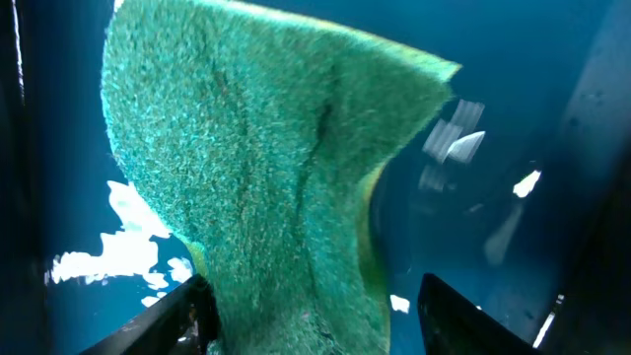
Distance from the sponge at pixel [257, 168] to the spot at pixel [529, 85] (cm)? Leave out the unit. Answer: 8.2
Please tell me the depth of the sponge at pixel [257, 168] as seen from the camera. Report lengths in cm. Leave out the unit. Answer: 7.2
Using depth, how far is the spot at pixel [331, 228] from the spot at pixel [474, 21] (cm)? Leave out the unit. Answer: 6.8
How far does the camera sit from the spot at pixel [474, 21] (cm)? Leave out the unit. Answer: 8.6
Depth ordering question: the spot at pixel [255, 113] in front of the spot at pixel [529, 85] relative to the camera? Answer: Yes.
Tell me how far it is between the spot at pixel [235, 177] and the spot at pixel [69, 42]. Report lengths in cm. Leave out the unit. Answer: 5.8
